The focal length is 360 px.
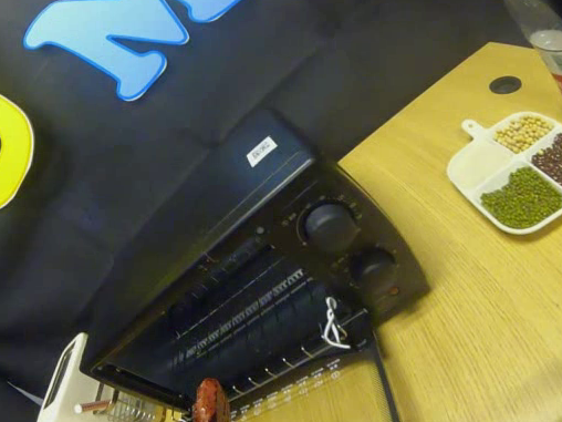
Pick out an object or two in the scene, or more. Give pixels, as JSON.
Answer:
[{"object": "black electric oven", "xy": [269, 246]}, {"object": "bottle", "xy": [557, 47]}]

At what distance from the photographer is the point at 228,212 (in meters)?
0.27

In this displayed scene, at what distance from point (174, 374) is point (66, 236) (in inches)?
16.48

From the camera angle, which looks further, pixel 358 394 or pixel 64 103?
pixel 64 103

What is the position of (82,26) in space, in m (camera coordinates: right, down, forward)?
(-0.293, -0.378, 0.454)

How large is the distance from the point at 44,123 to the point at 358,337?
606mm

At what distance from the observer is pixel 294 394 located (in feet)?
0.97

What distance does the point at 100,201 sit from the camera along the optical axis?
1.962 ft

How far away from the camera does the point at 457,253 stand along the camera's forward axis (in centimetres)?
30.7

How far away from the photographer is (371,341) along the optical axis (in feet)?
0.90

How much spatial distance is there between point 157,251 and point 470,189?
327 mm

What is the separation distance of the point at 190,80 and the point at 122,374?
50.4cm

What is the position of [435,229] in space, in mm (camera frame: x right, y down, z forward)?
(162, 14, 348)

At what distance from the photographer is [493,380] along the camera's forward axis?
0.20 meters

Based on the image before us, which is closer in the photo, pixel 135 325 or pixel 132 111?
pixel 135 325

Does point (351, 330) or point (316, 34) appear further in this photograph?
point (316, 34)

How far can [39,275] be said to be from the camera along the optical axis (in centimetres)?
62.3

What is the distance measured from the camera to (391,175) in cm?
46.4
